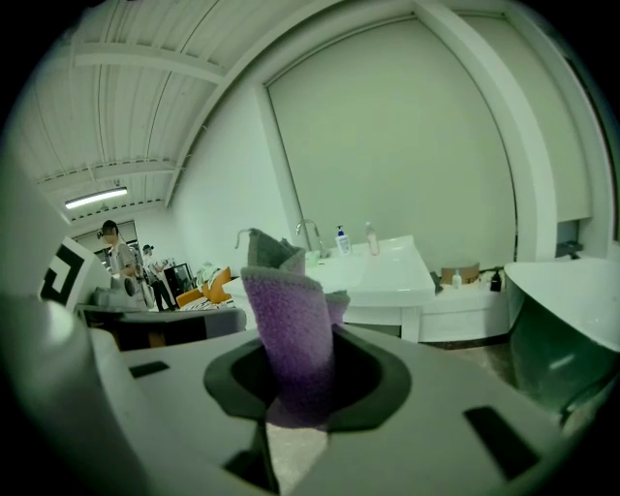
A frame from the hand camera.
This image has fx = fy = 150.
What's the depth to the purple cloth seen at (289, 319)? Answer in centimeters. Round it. Roughly 7 cm.
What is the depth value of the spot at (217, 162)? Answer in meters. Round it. Looks like 1.34 m.
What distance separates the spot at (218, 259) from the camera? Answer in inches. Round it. Estimated at 71 in.
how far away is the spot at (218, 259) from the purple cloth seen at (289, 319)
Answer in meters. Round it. I'd say 2.14 m.
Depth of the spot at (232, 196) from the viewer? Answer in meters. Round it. I'd say 1.31 m.
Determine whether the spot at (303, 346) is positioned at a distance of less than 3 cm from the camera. no
